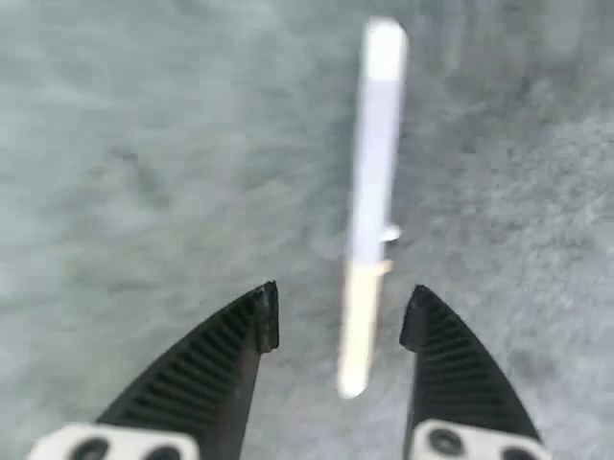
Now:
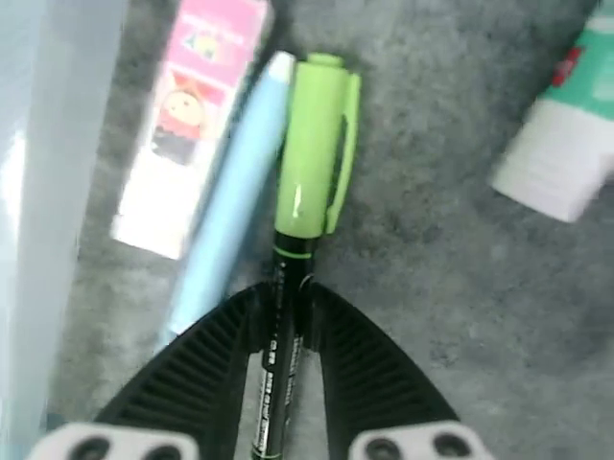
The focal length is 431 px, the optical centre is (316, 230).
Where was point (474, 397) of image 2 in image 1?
[28, 357]
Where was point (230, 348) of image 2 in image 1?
on the gripper
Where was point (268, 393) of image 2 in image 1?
out of view
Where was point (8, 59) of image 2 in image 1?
out of view
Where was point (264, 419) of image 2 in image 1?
out of view
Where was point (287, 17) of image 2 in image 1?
out of view
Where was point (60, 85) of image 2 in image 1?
out of view
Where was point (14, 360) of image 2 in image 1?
out of view
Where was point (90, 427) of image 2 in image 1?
on the gripper
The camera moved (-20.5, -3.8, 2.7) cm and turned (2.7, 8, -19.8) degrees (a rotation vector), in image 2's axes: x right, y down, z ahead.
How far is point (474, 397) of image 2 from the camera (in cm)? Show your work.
In image 1: (28, 357)
Lens distortion: small
Without the rotation = (28, 357) rotated by (-2.7, -8, 19.8) degrees = (-106, 265)
Parallax in x = -106 − 474 = -580 px
Pixels from centre = -106 − 316 = -422 px
Depth = (focal length × move right − pixels from centre × move ahead) ÷ parallax = (431 × (-20.5) − (-422) × 2.7) ÷ (-580) = (-8835.5 − (-1139.4)) ÷ (-580) = -7696.1 ÷ (-580) = 13.3 cm
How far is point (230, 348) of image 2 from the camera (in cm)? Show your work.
In image 1: it moves with the camera, so can't triangulate
Estimated depth ≈ 10.2 cm
